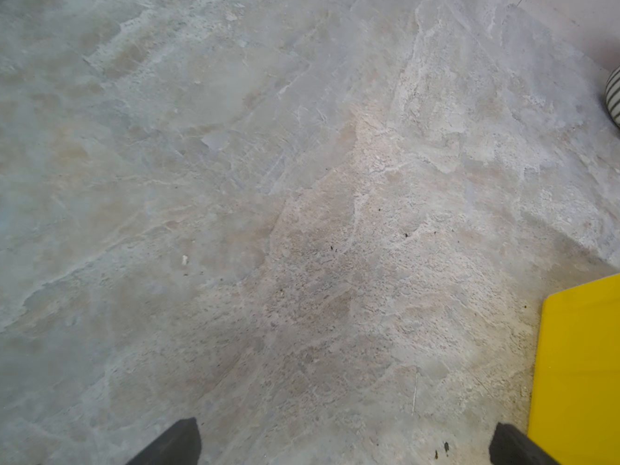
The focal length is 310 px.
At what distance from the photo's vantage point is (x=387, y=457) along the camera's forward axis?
6.49 inches

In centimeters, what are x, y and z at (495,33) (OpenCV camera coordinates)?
(21.2, -21.3, 33.9)

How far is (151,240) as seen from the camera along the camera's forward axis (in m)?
0.185

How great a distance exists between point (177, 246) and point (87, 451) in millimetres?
94

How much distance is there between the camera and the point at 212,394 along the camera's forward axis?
163mm

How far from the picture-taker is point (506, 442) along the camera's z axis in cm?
8.0

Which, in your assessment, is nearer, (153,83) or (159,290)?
(159,290)

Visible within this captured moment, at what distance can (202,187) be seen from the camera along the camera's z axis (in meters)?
0.202

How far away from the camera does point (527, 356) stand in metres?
0.201

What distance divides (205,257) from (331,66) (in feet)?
0.575

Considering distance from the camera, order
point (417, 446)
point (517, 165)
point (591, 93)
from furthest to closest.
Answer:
point (591, 93), point (517, 165), point (417, 446)

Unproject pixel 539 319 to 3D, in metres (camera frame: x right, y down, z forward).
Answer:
(0.175, 0.062, 0.215)

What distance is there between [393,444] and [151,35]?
0.290 m

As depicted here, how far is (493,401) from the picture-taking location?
18.6 cm

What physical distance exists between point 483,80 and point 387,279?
23.7 cm

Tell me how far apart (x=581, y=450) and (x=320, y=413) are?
0.148 m

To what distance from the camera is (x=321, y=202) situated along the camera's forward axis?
0.701 feet

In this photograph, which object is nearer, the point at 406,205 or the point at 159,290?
the point at 159,290

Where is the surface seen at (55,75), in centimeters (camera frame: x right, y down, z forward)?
(-14.7, -8.6, 21.0)

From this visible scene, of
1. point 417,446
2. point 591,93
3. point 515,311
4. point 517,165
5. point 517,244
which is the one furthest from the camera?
point 591,93

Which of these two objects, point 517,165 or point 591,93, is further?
point 591,93

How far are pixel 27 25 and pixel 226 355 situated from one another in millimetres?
223

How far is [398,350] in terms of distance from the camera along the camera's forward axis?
0.187 m
